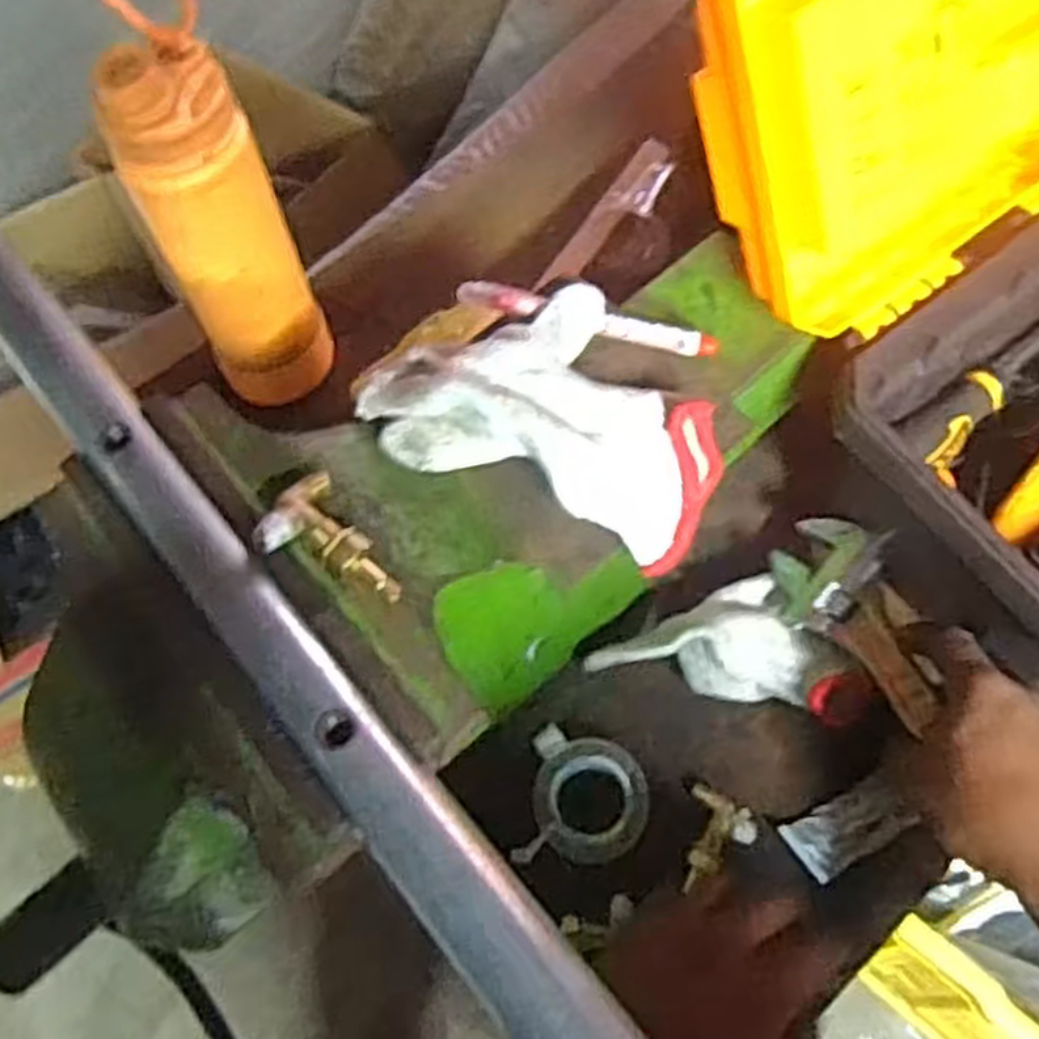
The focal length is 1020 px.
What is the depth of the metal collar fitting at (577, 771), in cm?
55.2
